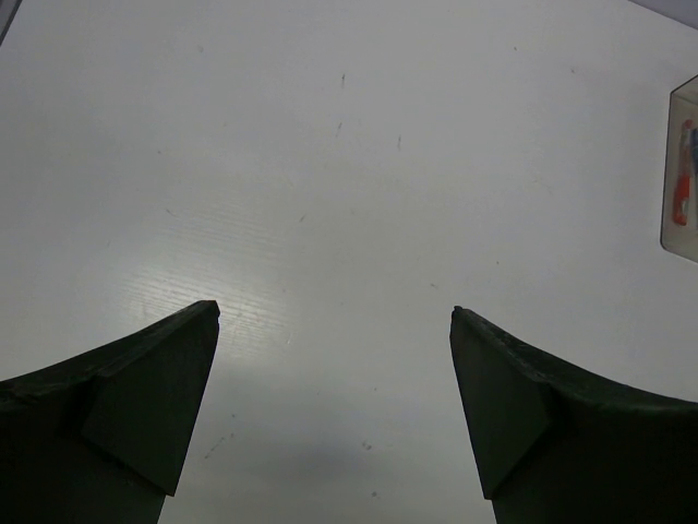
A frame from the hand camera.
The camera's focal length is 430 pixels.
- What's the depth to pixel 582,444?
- 6.5 centimeters.
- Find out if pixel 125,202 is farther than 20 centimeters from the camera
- Yep.
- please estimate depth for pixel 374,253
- 41.1 centimeters.
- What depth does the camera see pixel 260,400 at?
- 36.1 centimeters.
